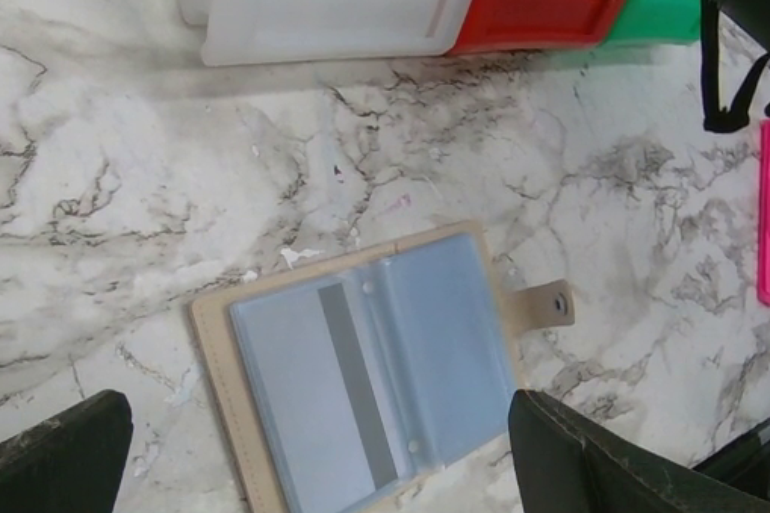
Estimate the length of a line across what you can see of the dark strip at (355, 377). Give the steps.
True size ~ 8.5 cm
Edges: (329, 286), (387, 485)
Size in pixels = sqrt((387 - 329)**2 + (485 - 286)**2) = 207 px
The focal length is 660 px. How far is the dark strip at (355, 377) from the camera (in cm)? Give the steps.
Distance from the camera = focal length * true size / size in pixels = 660 * 8.5 / 207 = 27.1 cm
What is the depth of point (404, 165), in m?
0.306
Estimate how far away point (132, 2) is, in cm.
23.6
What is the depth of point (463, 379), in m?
0.298
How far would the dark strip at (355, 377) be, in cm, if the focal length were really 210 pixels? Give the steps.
Distance from the camera = focal length * true size / size in pixels = 210 * 8.5 / 207 = 8.6 cm
